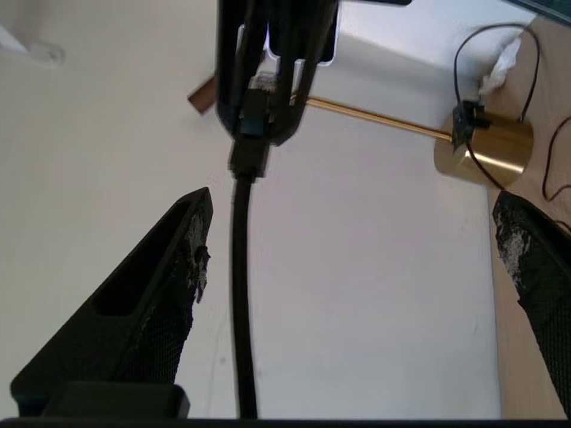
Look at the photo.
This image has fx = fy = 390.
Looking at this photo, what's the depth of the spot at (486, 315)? The spot at (486, 315) sits about 54.8 cm away.
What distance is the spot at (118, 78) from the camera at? Maybe 62.2 cm.
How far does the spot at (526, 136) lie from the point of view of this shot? It's 55.2 cm away.
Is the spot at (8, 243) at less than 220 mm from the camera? No
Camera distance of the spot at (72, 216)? 52.2 cm, roughly.
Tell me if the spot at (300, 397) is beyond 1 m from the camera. No
